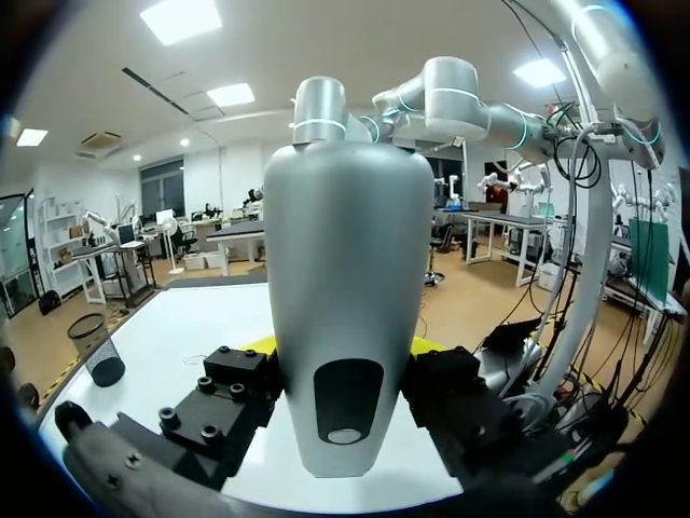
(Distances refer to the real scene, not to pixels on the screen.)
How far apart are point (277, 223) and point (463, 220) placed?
4.93 meters

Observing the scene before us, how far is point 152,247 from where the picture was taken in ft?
13.75

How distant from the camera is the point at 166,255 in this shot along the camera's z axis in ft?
14.18

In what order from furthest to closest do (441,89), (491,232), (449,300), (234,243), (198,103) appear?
(234,243), (491,232), (198,103), (449,300), (441,89)

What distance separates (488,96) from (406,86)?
3434mm

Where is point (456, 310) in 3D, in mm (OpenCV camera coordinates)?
(1014, 529, 1846)

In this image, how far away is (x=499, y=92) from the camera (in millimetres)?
2160

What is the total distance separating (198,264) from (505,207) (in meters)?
7.12

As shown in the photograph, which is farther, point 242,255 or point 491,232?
point 242,255

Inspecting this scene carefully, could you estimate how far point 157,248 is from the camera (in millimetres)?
4235

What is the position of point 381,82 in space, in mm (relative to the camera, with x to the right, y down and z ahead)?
(512, -2384, 2537)

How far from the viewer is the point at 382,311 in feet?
0.22

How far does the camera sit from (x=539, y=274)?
2091mm

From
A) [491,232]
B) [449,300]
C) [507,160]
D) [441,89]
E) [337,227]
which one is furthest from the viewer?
[507,160]

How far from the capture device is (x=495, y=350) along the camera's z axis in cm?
79.4

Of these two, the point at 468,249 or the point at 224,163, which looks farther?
the point at 224,163

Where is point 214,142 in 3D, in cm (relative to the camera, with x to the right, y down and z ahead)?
(-295.6, -246.5, 412.0)

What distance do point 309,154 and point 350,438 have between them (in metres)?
0.12

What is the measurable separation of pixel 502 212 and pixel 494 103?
19.596 ft

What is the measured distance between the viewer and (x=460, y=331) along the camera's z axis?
1.52m

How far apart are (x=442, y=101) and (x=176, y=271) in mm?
4291

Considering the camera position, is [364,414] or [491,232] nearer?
[364,414]

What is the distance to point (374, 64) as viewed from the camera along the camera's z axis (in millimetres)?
2039
